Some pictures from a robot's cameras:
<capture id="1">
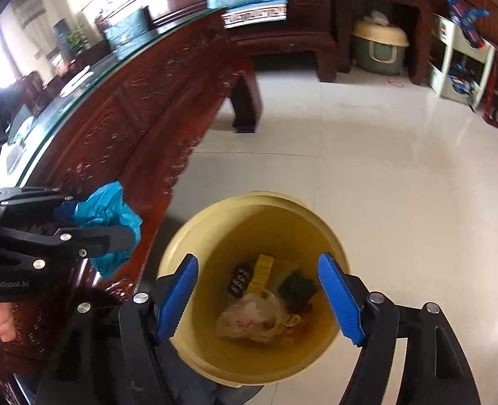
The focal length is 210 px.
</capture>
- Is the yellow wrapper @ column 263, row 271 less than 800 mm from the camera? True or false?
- true
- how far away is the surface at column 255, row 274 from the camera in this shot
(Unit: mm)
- about 490 mm
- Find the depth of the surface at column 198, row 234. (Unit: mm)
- about 350 mm
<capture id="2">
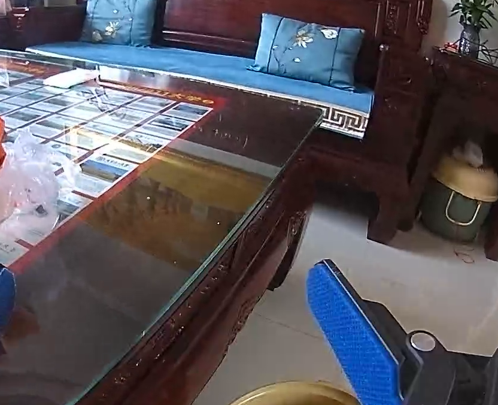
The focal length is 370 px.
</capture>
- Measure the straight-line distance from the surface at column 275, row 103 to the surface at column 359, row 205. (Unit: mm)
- about 864 mm
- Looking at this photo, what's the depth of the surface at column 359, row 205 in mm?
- about 1551 mm
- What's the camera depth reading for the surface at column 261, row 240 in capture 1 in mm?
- about 447 mm
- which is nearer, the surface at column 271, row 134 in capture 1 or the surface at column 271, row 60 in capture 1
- the surface at column 271, row 134 in capture 1
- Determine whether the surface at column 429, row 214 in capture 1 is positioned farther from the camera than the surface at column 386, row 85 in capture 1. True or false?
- false
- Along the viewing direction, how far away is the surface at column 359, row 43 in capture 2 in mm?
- about 1522 mm
